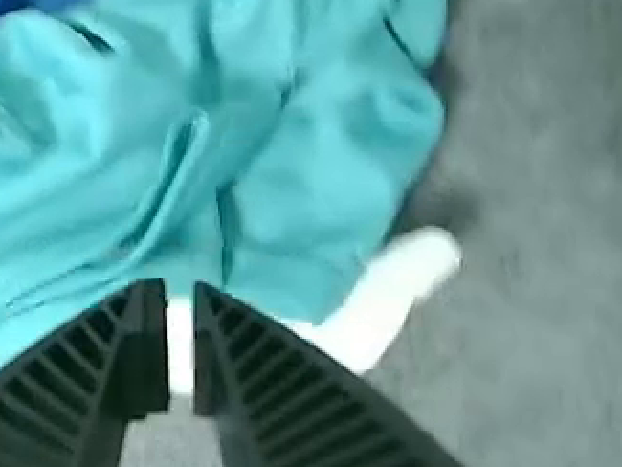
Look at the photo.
Input: Relative to the camera, is point [69, 351] nearer than the teal shirt at [203, 138]?
Output: yep
Input: Point [73, 207] or point [37, 0], which one's closer?
Output: point [73, 207]
Input: In this image, is the white shirt at [393, 291] over 600mm away from the camera?
Output: nope
Input: Is it more than 100mm from the camera to point [364, 289]?
Output: yep
